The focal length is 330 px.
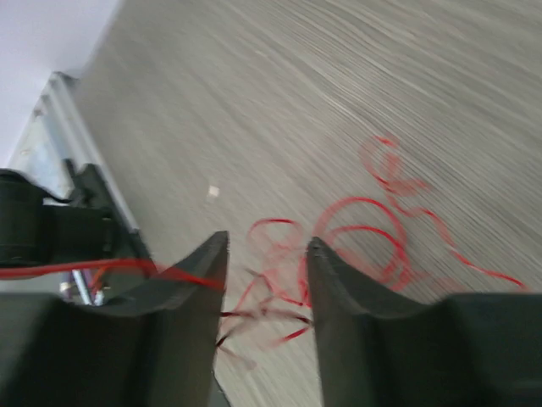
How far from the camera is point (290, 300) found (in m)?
0.241

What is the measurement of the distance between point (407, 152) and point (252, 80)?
14.8 cm

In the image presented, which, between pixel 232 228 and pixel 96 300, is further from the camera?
pixel 96 300

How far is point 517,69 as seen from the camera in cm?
18.0

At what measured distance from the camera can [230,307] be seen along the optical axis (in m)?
0.270

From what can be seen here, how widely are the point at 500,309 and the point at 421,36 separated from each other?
22.4cm

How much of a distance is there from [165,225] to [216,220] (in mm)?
68

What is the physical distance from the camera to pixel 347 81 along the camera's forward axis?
23.6 cm

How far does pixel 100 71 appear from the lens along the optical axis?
0.438 metres

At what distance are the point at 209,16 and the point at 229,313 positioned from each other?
283mm

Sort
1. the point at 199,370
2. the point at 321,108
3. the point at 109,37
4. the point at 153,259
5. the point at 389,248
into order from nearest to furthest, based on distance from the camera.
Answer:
the point at 199,370 < the point at 389,248 < the point at 321,108 < the point at 153,259 < the point at 109,37

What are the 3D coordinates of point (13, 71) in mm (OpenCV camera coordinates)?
(-380, -193, 483)

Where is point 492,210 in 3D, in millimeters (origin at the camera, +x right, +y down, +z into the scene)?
(120, 4, 178)

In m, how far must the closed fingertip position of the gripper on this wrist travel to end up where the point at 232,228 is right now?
0.133

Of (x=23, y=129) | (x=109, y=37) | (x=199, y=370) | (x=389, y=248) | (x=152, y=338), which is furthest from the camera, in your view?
(x=23, y=129)

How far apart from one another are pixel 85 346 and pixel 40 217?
312mm

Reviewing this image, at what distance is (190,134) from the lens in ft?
1.059

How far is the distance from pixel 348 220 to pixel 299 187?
1.80 inches

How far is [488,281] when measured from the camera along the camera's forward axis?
0.576 ft

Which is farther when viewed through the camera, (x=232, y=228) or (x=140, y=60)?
(x=140, y=60)

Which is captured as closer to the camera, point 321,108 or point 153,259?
point 321,108

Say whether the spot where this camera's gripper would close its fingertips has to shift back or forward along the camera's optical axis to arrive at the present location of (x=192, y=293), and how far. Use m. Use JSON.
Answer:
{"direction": "back", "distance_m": 0.068}

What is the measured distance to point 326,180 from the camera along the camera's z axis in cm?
23.6

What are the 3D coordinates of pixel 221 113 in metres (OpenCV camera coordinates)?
(-0.046, -0.082, 0.302)

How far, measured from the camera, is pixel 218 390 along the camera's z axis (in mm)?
267

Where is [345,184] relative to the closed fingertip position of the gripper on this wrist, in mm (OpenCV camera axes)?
(53, -31, 78)

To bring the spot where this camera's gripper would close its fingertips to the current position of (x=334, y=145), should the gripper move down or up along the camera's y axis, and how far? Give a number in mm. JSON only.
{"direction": "up", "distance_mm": 59}
